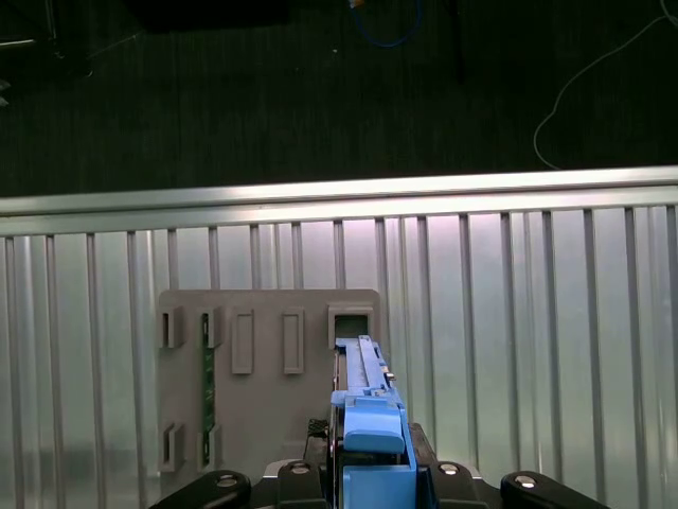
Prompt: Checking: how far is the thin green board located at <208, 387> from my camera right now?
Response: ~1.2 feet

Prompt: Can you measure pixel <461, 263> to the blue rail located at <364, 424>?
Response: ~1.0 feet

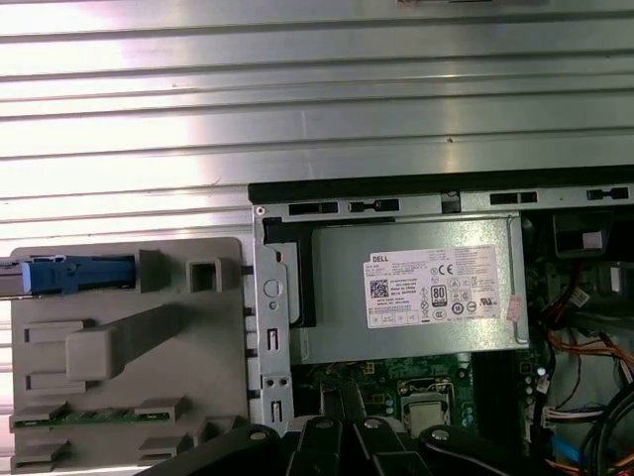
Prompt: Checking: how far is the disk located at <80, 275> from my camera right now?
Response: ~0.8 feet

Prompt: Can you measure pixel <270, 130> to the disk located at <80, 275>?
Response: ~0.7 feet

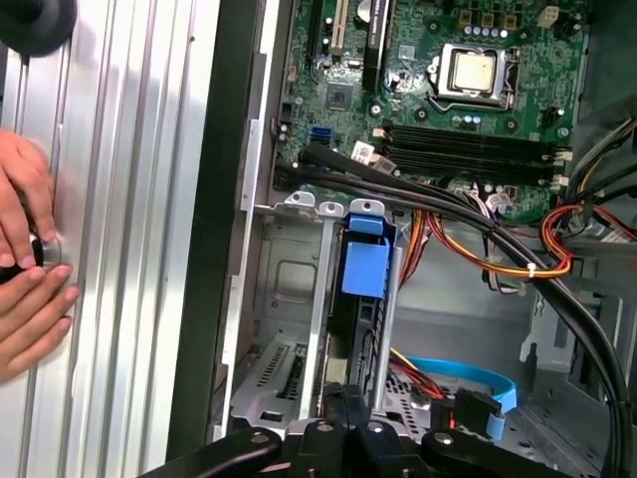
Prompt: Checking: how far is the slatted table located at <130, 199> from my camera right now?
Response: ~1.2 feet

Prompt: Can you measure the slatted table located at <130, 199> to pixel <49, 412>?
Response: ~0.7 feet

